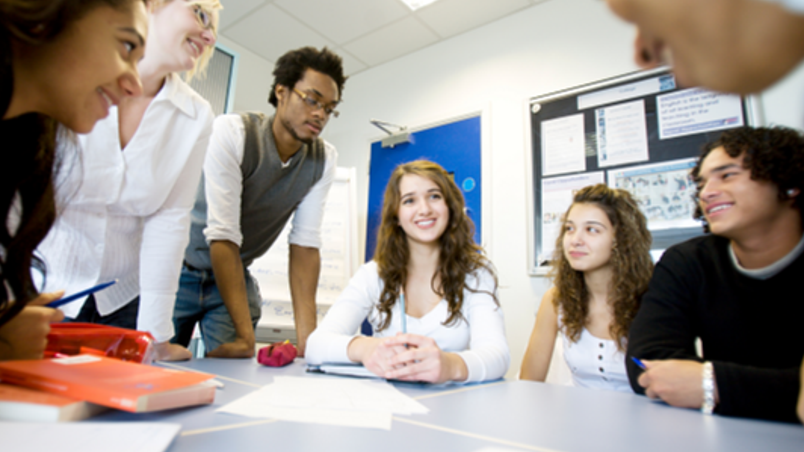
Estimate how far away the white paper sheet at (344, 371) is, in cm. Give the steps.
Edges: (306, 370), (382, 378)
Physical size: about 18.2 cm
Size in the image = sqrt((382 - 306)^2 + (378 - 370)^2) = 76 px
Focal length: about 420 px
Depth = focal length * physical size / size in the image = 420 * 18.2 / 76 = 100.6 cm
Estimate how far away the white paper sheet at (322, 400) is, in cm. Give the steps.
Edges: (242, 396), (427, 412)
Physical size: about 27.1 cm
Size in the image = sqrt((427 - 242)^2 + (412 - 396)^2) = 186 px
Depth = focal length * physical size / size in the image = 420 * 27.1 / 186 = 61.2 cm
